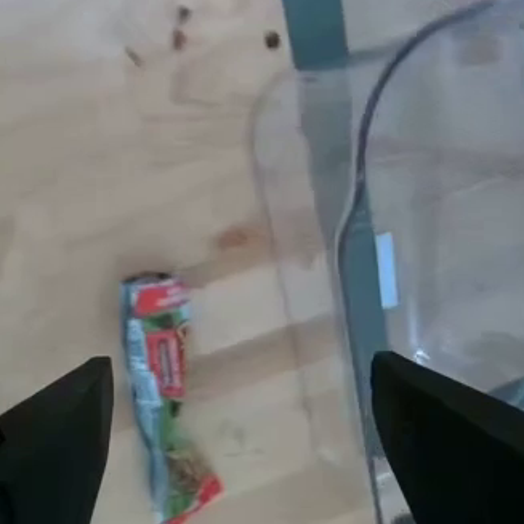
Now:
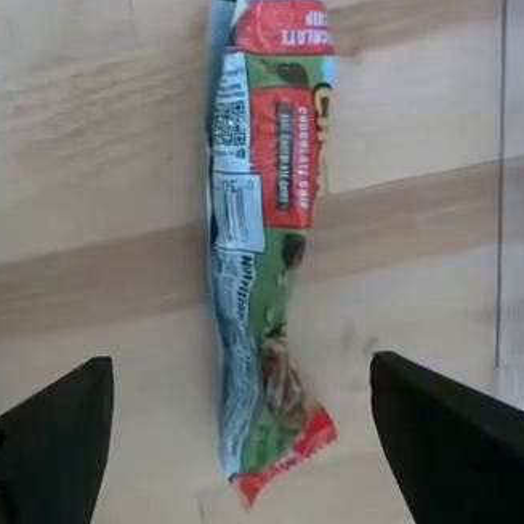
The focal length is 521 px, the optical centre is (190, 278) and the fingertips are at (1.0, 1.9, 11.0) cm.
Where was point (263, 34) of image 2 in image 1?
[146, 305]
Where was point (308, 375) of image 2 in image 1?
[201, 456]
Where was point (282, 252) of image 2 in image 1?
[172, 405]
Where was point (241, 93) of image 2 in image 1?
[139, 335]
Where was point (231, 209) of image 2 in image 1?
[142, 386]
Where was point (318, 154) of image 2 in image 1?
[183, 357]
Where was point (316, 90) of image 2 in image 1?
[179, 326]
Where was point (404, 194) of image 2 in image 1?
[241, 349]
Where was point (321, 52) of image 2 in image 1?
[179, 303]
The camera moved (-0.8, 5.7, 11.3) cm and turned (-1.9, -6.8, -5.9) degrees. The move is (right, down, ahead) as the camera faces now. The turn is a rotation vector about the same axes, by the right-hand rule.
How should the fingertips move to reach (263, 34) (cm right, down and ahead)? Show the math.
In image 1: (146, 305)
Lens distortion: small
With the camera's turn undone = (146, 305) rotated by (1.9, 6.8, 5.9) degrees = (206, 286)
Shift in y = 286 - 34 = 252 px
Pixels from centre = 286 - 278 = 8 px
Depth = (focal length * move down - pixels from centre * move ahead) / shift = (521 * 5.7 - 8 * 11.3) / 252 = (2969.7 - 90.4) / 252 = 2879.3 / 252 = 11.4 cm
Right of the camera = (x - centre x) * depth / focal length = (263 - 190) * 11.4 / 521 = 1.6 cm
Down from the camera = (y - centre y) * depth / focal length = (34 - 278) * 11.4 / 521 = -5.3 cm
From the fingertips = (right, down, depth) - fingertips = (1.6, -5.3, 11.4) - (1.0, 1.9, 11.0) = (0.6, -7.2, 0.4) cm
Would closing now pinch that exact spot? no
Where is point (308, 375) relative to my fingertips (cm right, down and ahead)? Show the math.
In image 1: (201, 456)
Lens distortion: small
With the camera's turn undone = (201, 456) rotated by (1.9, 6.8, 5.9) degrees = (245, 442)
Shift in y = 442 - 375 = 67 px
Pixels from centre = 442 - 278 = 164 px
Depth = (focal length * move down - pixels from centre * move ahead) / shift = (521 * 5.7 - 164 * 11.3) / 67 = (2969.7 - 1853.2) / 67 = 1116.5 / 67 = 16.7 cm
Right of the camera = (x - centre x) * depth / focal length = (308 - 190) * 16.7 / 521 = 3.8 cm
Down from the camera = (y - centre y) * depth / focal length = (375 - 278) * 16.7 / 521 = 3.1 cm
From the fingertips = (right, down, depth) - fingertips = (3.8, 3.1, 16.7) - (1.0, 1.9, 11.0) = (2.8, 1.2, 5.7) cm
Would closing now pinch that exact spot? no
